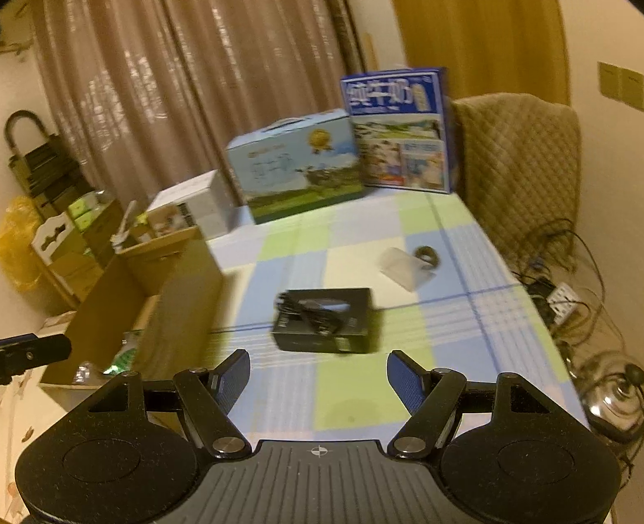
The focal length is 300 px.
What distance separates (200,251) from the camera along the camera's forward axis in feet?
1.681

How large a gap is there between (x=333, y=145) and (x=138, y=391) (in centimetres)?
64.3

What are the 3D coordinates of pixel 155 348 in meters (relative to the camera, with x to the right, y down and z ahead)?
(-0.206, 0.104, 0.328)

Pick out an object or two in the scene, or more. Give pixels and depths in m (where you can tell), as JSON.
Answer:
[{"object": "padded chair", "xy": [518, 161], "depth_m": 0.667}, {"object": "power strip", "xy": [563, 298], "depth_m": 0.615}, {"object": "dark ring", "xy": [432, 253]}]

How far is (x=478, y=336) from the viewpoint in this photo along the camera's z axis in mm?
359

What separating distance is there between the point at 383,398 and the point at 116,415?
0.323 metres

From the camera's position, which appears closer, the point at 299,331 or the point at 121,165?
the point at 299,331

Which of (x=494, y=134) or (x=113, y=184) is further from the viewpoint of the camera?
(x=113, y=184)

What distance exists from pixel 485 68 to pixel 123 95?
1772 mm

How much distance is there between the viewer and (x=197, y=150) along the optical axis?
1.560 meters

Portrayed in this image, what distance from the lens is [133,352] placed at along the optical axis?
0.375 metres

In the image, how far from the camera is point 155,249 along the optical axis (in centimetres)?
53.9

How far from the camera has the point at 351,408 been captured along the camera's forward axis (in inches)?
12.91

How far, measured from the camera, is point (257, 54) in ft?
4.204

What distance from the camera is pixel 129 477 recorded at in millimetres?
38

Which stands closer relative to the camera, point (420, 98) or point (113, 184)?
point (420, 98)

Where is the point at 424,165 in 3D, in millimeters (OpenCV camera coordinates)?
(227, -217, 639)

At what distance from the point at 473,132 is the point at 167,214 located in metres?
0.772
